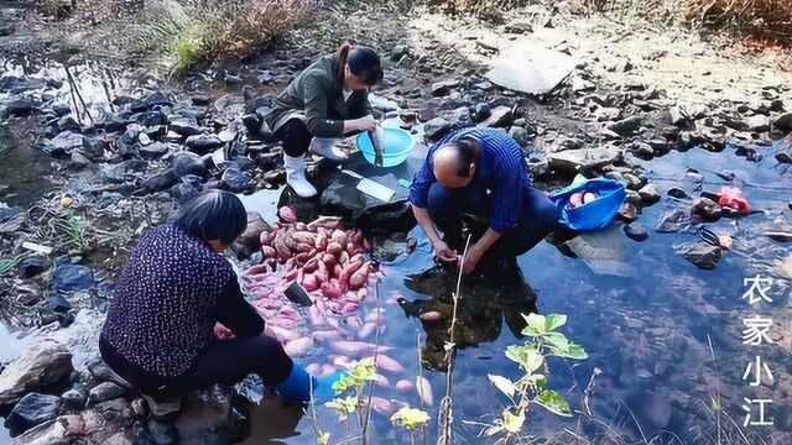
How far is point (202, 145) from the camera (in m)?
6.188
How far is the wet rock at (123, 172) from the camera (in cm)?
591.4
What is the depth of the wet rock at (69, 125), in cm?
659.8
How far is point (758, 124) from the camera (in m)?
6.188
